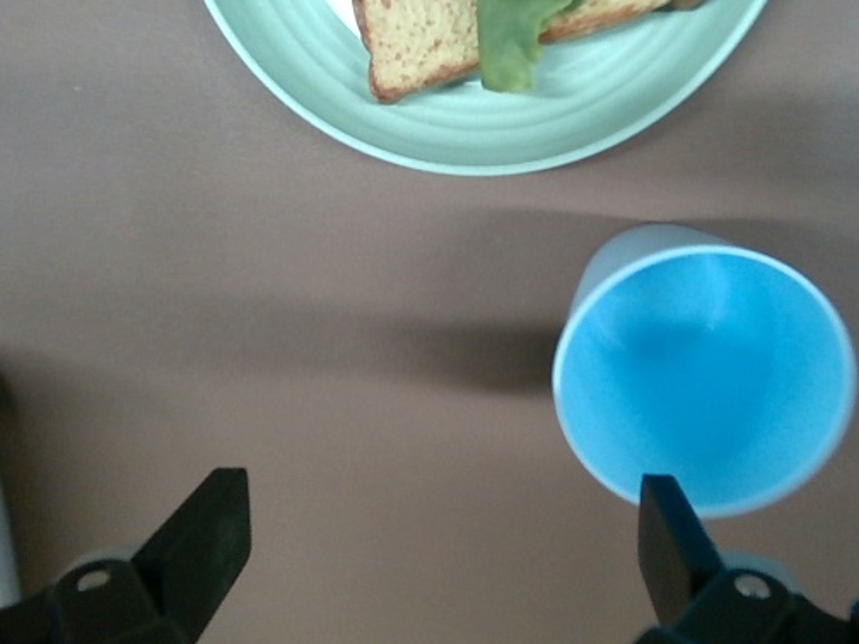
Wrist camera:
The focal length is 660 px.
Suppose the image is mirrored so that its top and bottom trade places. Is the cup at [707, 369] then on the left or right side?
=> right
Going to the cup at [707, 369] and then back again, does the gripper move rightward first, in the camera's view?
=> yes
